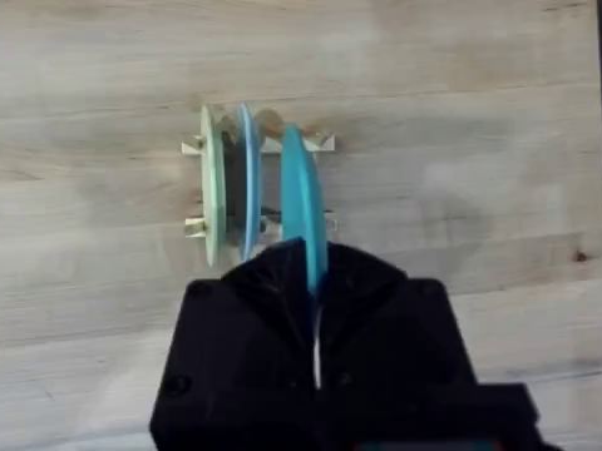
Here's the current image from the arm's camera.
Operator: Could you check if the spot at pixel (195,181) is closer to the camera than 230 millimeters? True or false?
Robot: false
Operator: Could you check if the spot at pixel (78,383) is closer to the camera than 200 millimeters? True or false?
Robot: false
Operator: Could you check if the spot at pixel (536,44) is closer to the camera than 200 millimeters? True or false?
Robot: false
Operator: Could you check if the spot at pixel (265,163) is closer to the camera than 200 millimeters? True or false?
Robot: false
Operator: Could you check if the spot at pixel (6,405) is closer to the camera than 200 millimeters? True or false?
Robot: false
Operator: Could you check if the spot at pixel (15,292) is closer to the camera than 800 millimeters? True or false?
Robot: true
